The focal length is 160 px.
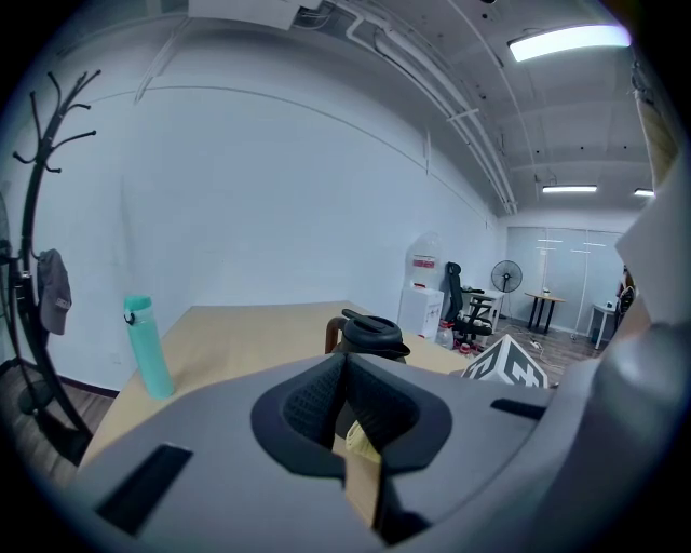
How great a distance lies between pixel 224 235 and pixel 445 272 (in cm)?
240.9

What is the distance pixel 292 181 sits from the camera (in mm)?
960

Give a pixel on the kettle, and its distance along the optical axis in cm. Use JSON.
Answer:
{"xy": [371, 333], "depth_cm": 23.8}

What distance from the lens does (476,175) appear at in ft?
8.26

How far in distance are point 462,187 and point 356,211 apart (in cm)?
224.2

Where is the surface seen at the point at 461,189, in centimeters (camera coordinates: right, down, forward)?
(184.3, -135.8, 215.3)

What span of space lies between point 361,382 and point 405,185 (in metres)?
1.78

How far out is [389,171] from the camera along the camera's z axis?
1.36 meters

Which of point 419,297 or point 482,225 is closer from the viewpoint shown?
point 419,297

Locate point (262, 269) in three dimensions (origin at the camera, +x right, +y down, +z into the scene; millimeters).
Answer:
(-519, -25, 941)

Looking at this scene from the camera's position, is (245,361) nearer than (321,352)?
Yes

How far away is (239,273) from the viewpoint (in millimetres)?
873

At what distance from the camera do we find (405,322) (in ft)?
5.11

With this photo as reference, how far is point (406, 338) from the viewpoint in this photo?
2.256 ft

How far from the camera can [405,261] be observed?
157.5 centimetres

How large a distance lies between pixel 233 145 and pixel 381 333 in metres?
1.27

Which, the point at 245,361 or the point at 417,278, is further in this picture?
the point at 417,278

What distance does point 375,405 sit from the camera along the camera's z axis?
7.6cm
